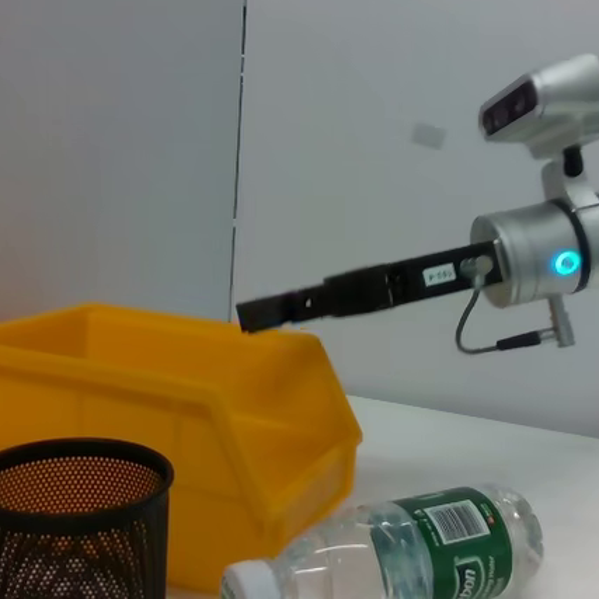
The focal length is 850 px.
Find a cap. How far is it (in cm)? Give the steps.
Location: (248, 578)
Edge pixels: (223, 579), (277, 579)
Span in pixels = 277 − 223 = 54 px
Physical span ≈ 2.5 cm
Distance = focal length × physical span ÷ span in pixels = 850 × 2.5 ÷ 54 = 39.4 cm
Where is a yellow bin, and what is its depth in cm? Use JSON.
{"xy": [248, 415], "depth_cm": 57.2}
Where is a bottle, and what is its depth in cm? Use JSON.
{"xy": [458, 543], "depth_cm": 42.6}
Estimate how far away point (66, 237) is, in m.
0.629
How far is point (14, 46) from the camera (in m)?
0.560
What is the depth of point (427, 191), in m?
0.809
